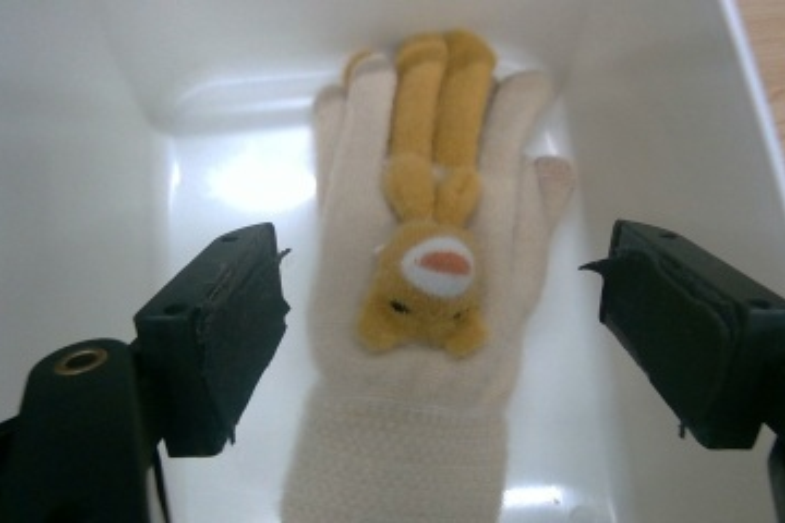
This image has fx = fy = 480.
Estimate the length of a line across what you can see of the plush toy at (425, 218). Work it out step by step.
Actual span ≈ 13.7 cm
Opposite edges: (421, 342), (431, 34)
Span in pixels = √((431 - 421)² + (342 - 34)²) = 308 px
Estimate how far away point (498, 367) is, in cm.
19.4
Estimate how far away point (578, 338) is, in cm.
21.5
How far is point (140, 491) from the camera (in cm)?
5.1
